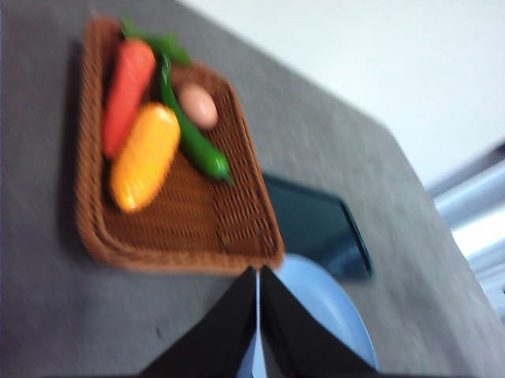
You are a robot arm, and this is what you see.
Along the camera's viewing axis, the red-orange carrot is 0.367 m out.
The longest measurement of the pinkish egg-like ball is around 0.070 m.
The camera is separated from the yellow-orange corn by 0.322 m.
The straight-line distance between the red-orange carrot located at (127, 82) and the brown wicker basket located at (237, 236) is 0.195 m.
The scene depth at the green pepper is 0.417 m.
